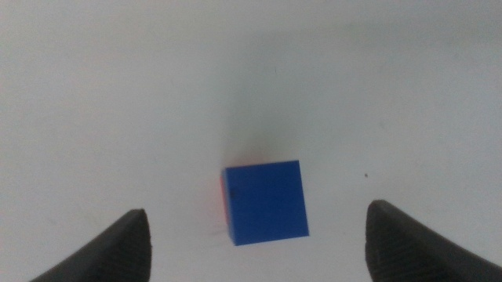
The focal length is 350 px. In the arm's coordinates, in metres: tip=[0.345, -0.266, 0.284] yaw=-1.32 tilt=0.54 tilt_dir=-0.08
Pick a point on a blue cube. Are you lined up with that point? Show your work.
Blue cube: at (262, 186)
Where the gripper would land: (213, 207)
Error right in the picture ≈ 0.029 m
Error up in the picture ≈ 0.017 m
Picture right, in the arm's axes = (cos(yaw), sin(yaw)) = (cos(-1.32), sin(-1.32)) = (0.248, -0.969)
Picture up, in the arm's axes = (-sin(yaw), cos(yaw)) = (0.969, 0.248)
Move = error right * picture right + error up * picture up = 0.029 * (0.248, -0.969) + 0.017 * (0.969, 0.248) = (0.024, -0.024) m
New position = tip + move = (0.345, -0.266) + (0.024, -0.024) = (0.369, -0.290) m
Distance to move = sqrt(0.024^2 + (-0.024)^2) = 0.034 m
Lined up (within 0.02 m)? 0.034 >= 0.02, so no
